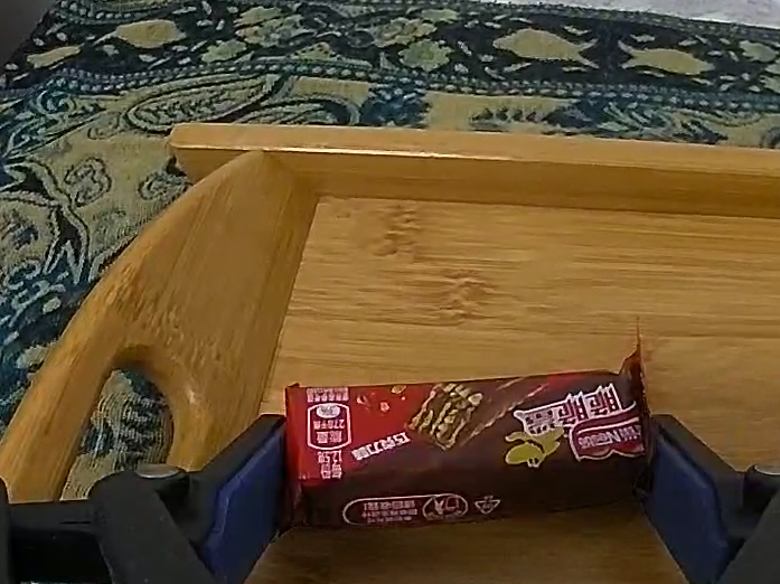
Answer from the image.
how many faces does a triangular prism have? five faces
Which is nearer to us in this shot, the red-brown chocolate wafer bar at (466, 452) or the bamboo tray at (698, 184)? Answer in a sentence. From the camera's viewpoint, the closer of the red-brown chocolate wafer bar at (466, 452) and the bamboo tray at (698, 184) is the red-brown chocolate wafer bar.
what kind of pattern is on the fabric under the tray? it has an ornate pattern with swirls and fish-like shapes.
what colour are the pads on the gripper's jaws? dark blue
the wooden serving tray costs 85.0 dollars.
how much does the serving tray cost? the serving tray costs 85.0 dollars.
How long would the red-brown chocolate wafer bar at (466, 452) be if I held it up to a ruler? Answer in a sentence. Based on the photo, the length of the red-brown chocolate wafer bar at (466, 452) is estimated at 2.4 inches.
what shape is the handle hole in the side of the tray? a rounded oval
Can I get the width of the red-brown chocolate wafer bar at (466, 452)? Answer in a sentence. The true width of the red-brown chocolate wafer bar at (466, 452) is 0.9 inches.
